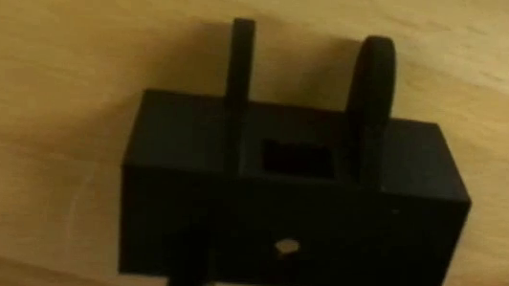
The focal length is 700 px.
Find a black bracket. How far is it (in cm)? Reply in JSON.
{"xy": [313, 192], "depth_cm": 15.1}
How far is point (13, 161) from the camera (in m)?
0.188
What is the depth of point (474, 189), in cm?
19.4
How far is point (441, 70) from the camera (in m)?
0.174
